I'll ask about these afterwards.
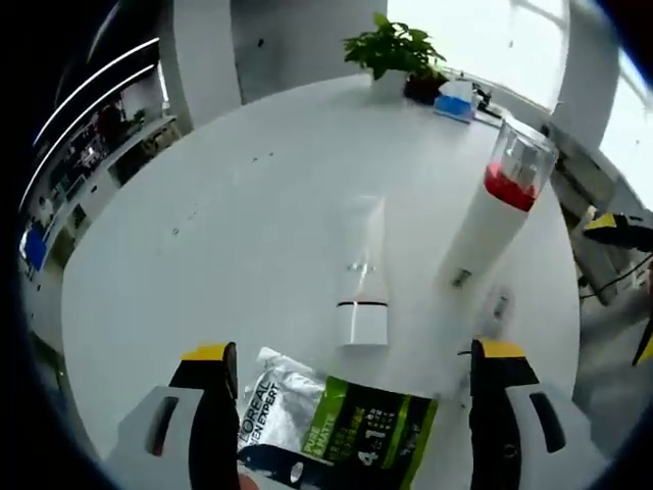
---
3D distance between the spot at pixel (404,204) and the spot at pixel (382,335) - 183 millimeters.
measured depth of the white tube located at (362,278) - 208 millimeters.
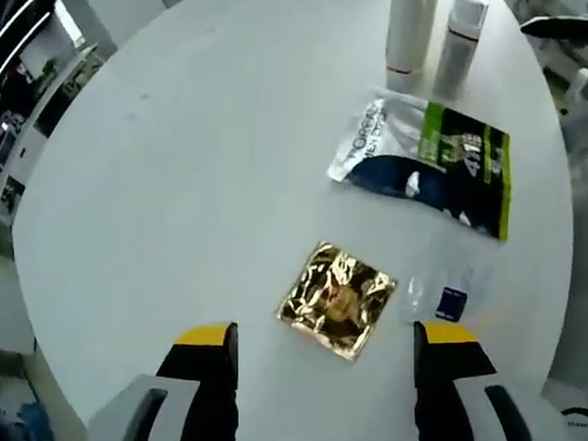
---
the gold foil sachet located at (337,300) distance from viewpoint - 160 millimeters.
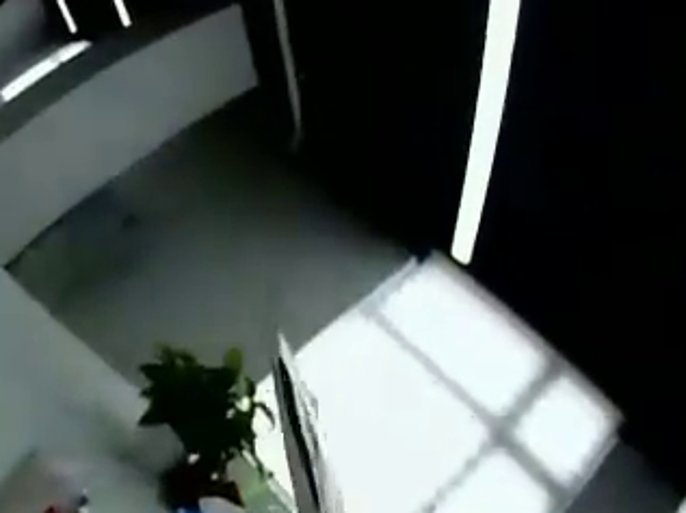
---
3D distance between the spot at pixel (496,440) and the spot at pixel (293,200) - 2059 millimeters.
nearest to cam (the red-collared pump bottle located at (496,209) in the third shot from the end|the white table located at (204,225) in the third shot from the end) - The red-collared pump bottle.
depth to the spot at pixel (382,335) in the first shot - 155 millimeters.
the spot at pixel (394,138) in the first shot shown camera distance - 413 millimeters.
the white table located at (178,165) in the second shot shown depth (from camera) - 234 millimeters.
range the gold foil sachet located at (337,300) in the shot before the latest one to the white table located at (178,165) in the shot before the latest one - 201 millimeters.
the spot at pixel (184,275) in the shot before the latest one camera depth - 190 millimeters.
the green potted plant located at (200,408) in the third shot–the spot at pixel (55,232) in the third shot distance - 2886 millimeters.
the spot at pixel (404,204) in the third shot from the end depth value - 278 millimeters.
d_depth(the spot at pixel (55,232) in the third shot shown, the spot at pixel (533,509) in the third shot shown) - 1078 millimeters.
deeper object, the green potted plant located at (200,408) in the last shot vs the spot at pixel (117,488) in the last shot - The green potted plant located at (200,408) in the last shot.
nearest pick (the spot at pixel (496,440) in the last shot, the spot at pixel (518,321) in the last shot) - The spot at pixel (496,440) in the last shot.
